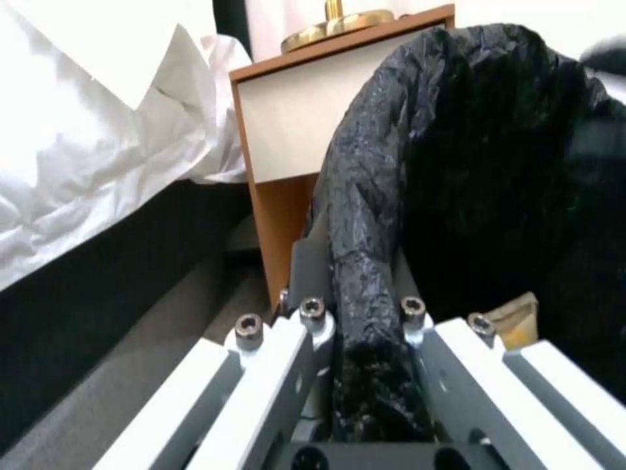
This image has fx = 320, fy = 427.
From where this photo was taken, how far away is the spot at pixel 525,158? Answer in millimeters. ~178 mm.
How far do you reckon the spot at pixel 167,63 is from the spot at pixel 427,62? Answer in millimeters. ~367 mm.
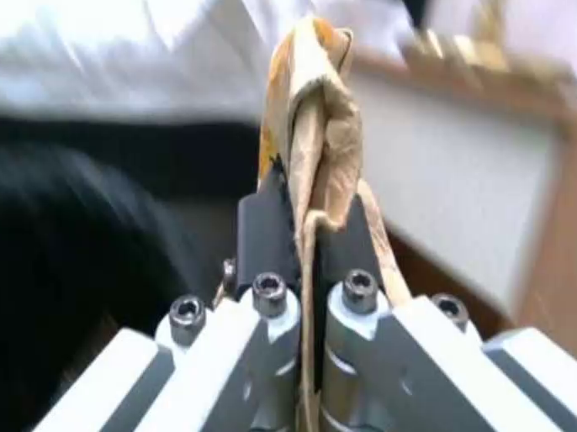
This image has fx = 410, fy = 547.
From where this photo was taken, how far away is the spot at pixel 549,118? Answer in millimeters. ~397 mm.
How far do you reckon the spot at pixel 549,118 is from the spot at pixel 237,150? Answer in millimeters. ~477 mm.
